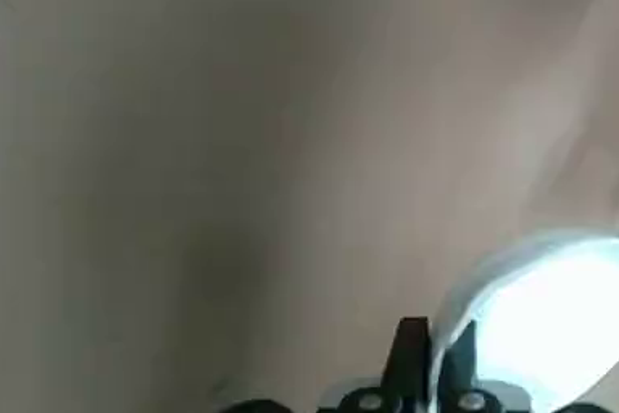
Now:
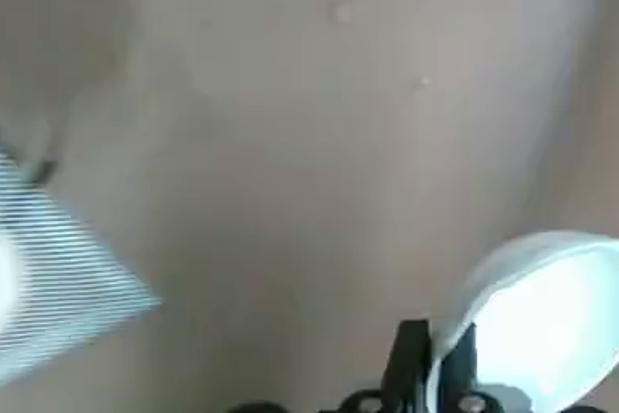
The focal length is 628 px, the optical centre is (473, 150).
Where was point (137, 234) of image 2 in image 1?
out of view
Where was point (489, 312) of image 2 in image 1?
moved
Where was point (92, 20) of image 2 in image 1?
out of view
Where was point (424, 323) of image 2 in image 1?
on the gripper
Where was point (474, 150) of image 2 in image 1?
[125, 124]
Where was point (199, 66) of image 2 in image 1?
out of view
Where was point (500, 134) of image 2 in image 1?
[169, 105]
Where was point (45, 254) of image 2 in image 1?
out of view
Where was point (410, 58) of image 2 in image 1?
out of view
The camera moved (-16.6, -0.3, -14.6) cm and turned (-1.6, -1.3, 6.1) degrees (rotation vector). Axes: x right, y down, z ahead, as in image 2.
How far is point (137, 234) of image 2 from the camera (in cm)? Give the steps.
In image 1: out of view, so can't triangulate
Estimated depth ≈ 37.7 cm
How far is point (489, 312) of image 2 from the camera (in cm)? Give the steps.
In image 1: it moved, so can't triangulate
Estimated depth ≈ 15.2 cm
